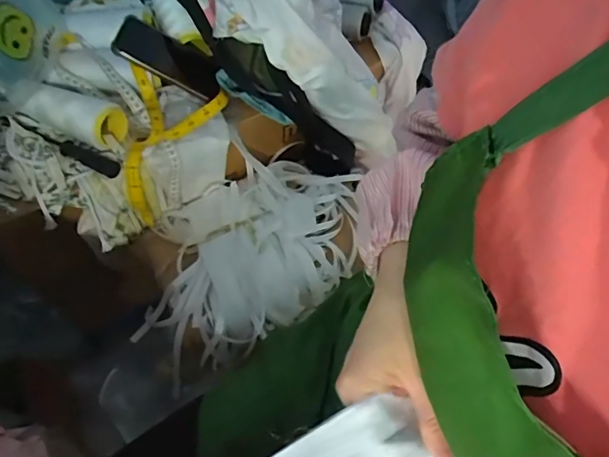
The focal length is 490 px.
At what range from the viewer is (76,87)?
26.38 inches

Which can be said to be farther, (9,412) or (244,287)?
(9,412)

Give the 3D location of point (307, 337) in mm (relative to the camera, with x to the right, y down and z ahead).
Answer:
(3, 113, 503)

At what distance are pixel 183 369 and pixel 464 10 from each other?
84.5 cm

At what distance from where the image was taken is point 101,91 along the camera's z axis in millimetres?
681

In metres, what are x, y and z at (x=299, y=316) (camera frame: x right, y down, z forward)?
(-0.008, 0.128, 0.705)

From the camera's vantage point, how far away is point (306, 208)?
722mm

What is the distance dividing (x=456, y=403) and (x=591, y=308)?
8.2 cm

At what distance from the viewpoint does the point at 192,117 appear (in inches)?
25.71

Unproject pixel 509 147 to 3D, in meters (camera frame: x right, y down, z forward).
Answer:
(0.091, -0.036, 0.217)

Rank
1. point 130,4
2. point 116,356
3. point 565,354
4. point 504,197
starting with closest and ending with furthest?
point 565,354 → point 504,197 → point 130,4 → point 116,356

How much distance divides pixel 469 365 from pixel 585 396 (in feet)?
0.170

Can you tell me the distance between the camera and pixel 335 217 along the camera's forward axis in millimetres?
749

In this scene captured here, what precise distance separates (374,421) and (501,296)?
4.24 inches

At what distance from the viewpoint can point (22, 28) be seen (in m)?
0.582

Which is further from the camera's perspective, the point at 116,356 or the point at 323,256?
the point at 116,356

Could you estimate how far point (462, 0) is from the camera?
3.173 feet

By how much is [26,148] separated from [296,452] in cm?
55.5

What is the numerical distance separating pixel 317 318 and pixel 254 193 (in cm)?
27.9

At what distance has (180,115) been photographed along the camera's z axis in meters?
0.671

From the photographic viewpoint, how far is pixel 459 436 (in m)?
0.239

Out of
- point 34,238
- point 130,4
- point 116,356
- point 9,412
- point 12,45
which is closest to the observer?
point 12,45

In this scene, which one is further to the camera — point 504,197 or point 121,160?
point 121,160
